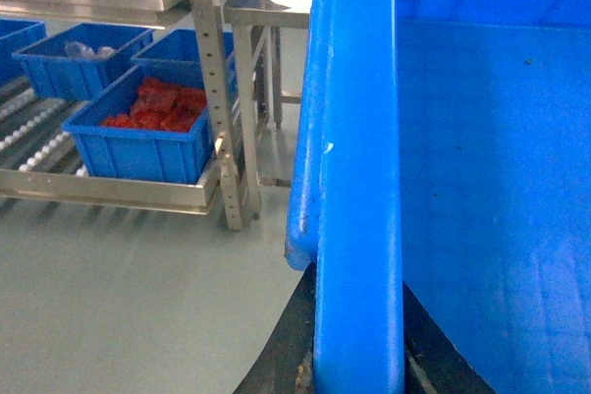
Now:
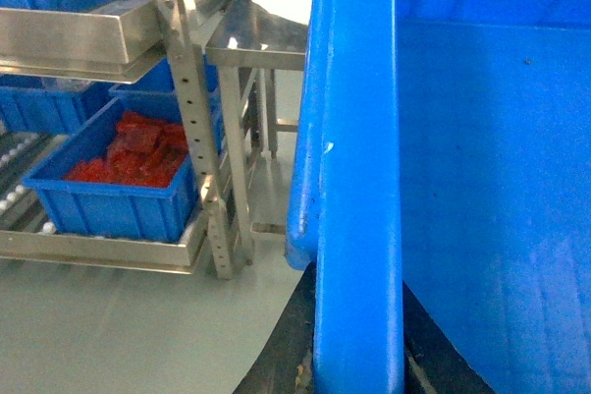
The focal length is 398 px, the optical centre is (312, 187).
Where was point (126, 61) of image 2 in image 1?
[161, 9]
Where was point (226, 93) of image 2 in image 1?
[240, 52]
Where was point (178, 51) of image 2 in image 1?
[201, 8]
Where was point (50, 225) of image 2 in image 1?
[83, 171]
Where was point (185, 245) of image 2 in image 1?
[202, 186]
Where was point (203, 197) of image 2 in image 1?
[217, 149]
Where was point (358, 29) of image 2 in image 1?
moved
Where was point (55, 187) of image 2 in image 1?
[90, 131]
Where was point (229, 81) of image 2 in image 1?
[242, 39]
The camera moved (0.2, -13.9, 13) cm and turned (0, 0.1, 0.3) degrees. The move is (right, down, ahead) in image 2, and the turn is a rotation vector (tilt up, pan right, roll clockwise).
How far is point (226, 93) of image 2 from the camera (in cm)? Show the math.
Match in image 1: (240, 52)
Lens distortion: small
Corrected for the turn = (240, 52) rotated by (0, -0.1, -0.3) degrees = (239, 52)
Shift in y = 52 - 93 = -41 px
Pixels from centre = 52 - 187 = -135 px
Depth = (focal length * move down - pixels from centre * move ahead) / shift = (398 * (-13.9) - (-135) * 13) / (-41) = (-5532.2 - (-1755)) / (-41) = -3777.2 / (-41) = 92.1 cm
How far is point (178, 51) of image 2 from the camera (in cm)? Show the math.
Match in image 1: (201, 8)
Lens distortion: small
Corrected for the turn = (201, 8) rotated by (0, -0.1, -0.3) degrees = (199, 8)
Shift in y = 8 - 51 = -43 px
Pixels from centre = 8 - 187 = -179 px
Depth = (focal length * move down - pixels from centre * move ahead) / shift = (398 * (-13.9) - (-179) * 13) / (-43) = (-5532.2 - (-2327)) / (-43) = -3205.2 / (-43) = 74.5 cm
